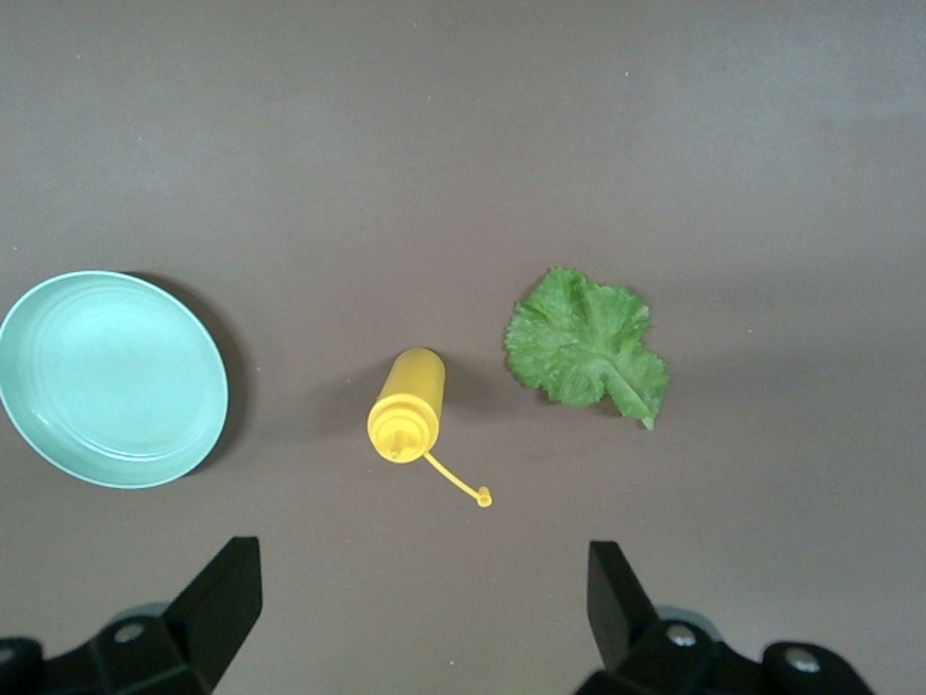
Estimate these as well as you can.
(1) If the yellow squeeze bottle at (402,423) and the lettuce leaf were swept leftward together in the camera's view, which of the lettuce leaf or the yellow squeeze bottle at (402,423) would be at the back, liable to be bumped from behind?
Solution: The lettuce leaf
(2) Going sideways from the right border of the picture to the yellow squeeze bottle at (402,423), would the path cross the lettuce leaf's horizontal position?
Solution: Yes
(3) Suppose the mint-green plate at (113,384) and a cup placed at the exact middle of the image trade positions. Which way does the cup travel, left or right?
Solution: Left
